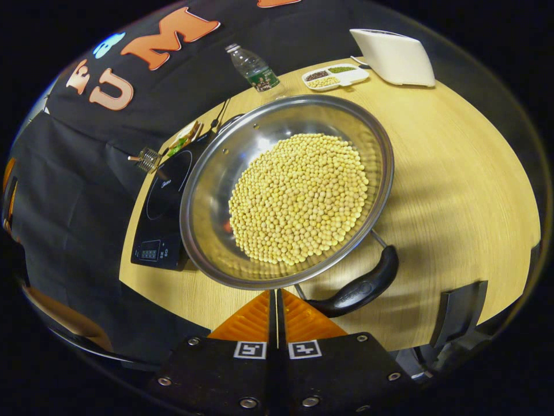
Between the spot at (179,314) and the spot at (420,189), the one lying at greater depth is the spot at (179,314).
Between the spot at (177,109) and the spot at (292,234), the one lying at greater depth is the spot at (177,109).
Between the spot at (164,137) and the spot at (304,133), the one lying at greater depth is the spot at (164,137).
